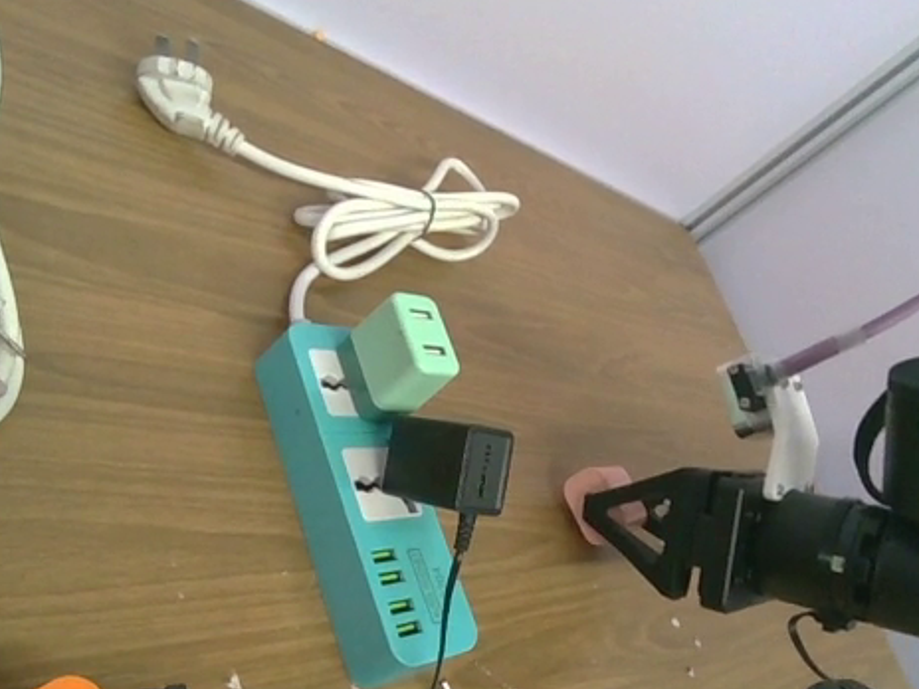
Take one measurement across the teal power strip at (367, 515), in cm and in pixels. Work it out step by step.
Real size ~ 15.7 cm
Edge pixels: (303, 323), (418, 667)
Apparent size = sqrt((418 - 303)**2 + (667 - 323)**2) = 363 px
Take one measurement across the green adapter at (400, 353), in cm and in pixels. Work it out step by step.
Real size ~ 4.8 cm
Edge pixels: (348, 374), (448, 336)
Apparent size = sqrt((448 - 348)**2 + (374 - 336)**2) = 107 px
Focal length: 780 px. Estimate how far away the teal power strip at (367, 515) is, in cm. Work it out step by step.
Depth = focal length * real size / apparent size = 780 * 15.7 / 363 = 33.7 cm
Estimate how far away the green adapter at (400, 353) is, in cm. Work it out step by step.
Depth = focal length * real size / apparent size = 780 * 4.8 / 107 = 35.0 cm
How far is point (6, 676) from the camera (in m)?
0.23
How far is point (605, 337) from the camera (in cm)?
61.6
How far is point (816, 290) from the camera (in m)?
0.84
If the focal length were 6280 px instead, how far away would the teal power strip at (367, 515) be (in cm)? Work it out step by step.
Depth = focal length * real size / apparent size = 6280 * 15.7 / 363 = 271.6 cm
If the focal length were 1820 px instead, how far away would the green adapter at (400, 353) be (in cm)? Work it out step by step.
Depth = focal length * real size / apparent size = 1820 * 4.8 / 107 = 81.6 cm
